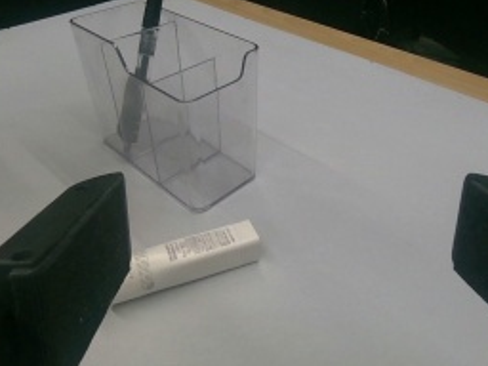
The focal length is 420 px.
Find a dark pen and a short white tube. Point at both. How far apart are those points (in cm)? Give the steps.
Dark pen: pixel (145, 44), depth ≈ 28.9 cm
Short white tube: pixel (193, 256), depth ≈ 22.5 cm
Gap across the image ≈ 14.1 cm
Depth gap = 28.9 - 22.5 = 6.4 cm
Distance = sqrt(gap across the image^2 + depth gap^2) = sqrt(14.1^2 + 6.4^2) = 15.5 cm
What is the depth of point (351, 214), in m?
0.28
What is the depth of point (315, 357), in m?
0.20
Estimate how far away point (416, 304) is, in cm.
22.6
